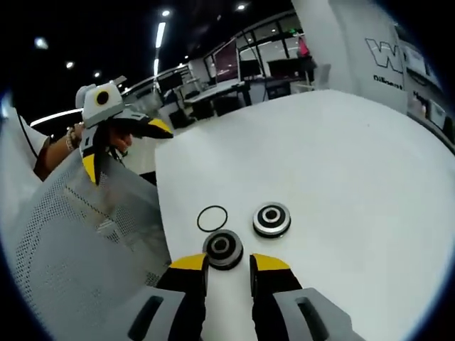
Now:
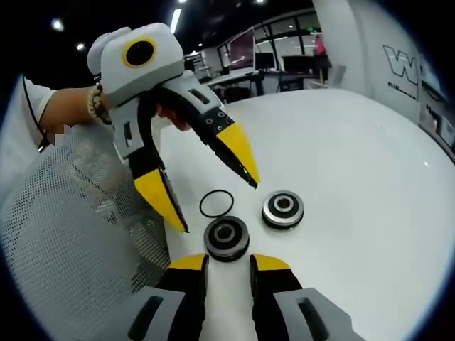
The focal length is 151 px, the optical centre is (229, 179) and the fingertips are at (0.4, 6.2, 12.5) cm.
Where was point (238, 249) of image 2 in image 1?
[233, 259]
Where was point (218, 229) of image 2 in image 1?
[215, 242]
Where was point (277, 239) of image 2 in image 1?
[269, 247]
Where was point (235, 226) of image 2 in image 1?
[229, 238]
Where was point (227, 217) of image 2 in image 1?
[221, 230]
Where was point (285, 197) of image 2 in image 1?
[272, 209]
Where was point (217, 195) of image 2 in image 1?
[212, 210]
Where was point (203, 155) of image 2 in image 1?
[196, 172]
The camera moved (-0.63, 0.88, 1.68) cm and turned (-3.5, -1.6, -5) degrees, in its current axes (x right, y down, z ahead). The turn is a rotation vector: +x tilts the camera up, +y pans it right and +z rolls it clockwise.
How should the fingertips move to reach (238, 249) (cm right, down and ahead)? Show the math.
In image 1: (233, 259)
Lens distortion: small
With the camera's turn undone = (233, 259) rotated by (3.5, 1.6, 5) degrees = (231, 248)
Disparity in x = 231 - 238 = -7 px, too small to triangulate
Depth ~ 11.6 cm
Right of the camera ~ 0.7 cm
Down from the camera ~ 5.9 cm
From the fingertips = (right, down, depth) - fingertips = (0.7, 5.9, 11.6) - (0.4, 6.2, 12.5) = (0.3, -0.3, -0.9) cm
Between the fingers? yes
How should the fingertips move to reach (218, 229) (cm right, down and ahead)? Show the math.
In image 1: (215, 242)
Lens distortion: small
With the camera's turn undone = (215, 242) rotated by (3.5, 1.6, 5) degrees = (215, 230)
Disparity in x = 215 - 218 = -3 px, too small to triangulate
Depth ~ 13.2 cm
Right of the camera ~ -1.0 cm
Down from the camera ~ 4.6 cm
From the fingertips = (right, down, depth) - fingertips = (-1.0, 4.6, 13.2) - (0.4, 6.2, 12.5) = (-1.4, -1.6, 0.7) cm
Between the fingers? maybe
